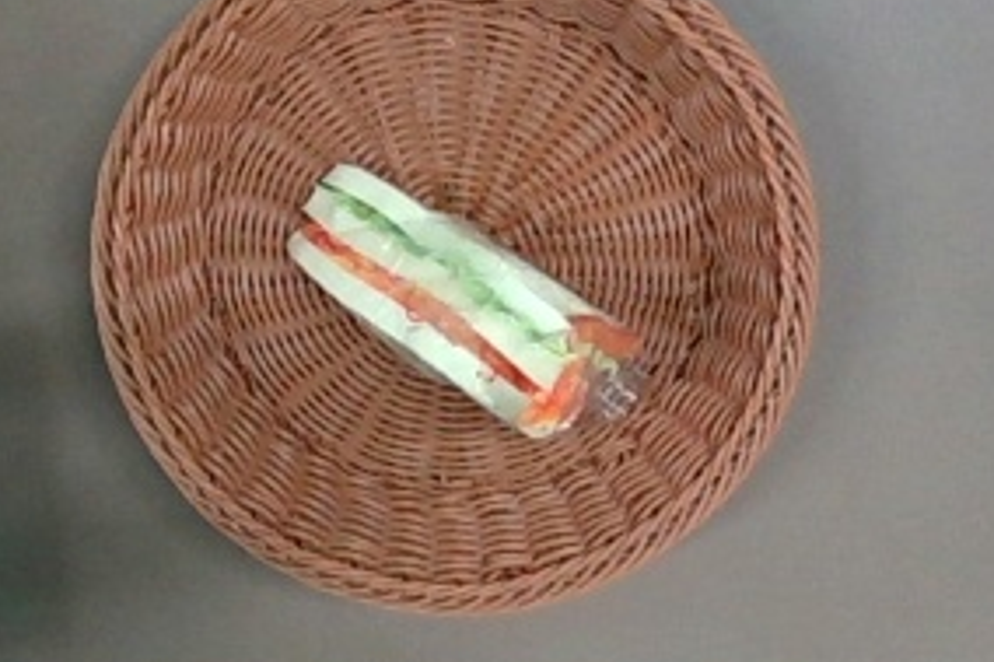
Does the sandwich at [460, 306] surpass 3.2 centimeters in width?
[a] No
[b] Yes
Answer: b
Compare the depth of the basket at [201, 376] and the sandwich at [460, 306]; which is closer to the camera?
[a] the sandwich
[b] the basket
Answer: a
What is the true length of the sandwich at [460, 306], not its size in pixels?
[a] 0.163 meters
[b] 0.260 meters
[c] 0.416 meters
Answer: a
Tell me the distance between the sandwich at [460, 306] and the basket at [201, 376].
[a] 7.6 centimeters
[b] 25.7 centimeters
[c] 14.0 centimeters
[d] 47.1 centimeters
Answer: c
